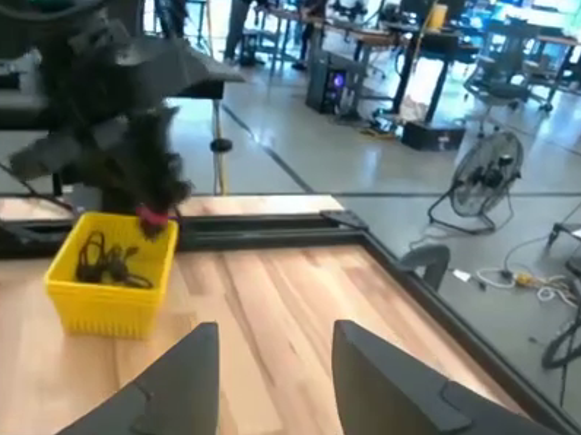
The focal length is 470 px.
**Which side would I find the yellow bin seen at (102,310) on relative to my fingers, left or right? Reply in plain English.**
In the photo, the yellow bin seen at (102,310) is found to the left of the gripper.

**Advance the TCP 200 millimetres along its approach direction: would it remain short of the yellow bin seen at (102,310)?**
Yes.

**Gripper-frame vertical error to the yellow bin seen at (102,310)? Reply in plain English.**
The TCP, moving up or down in gripper coordinates to center on the yellow bin seen at (102,310), needs to go 154 millimetres down.

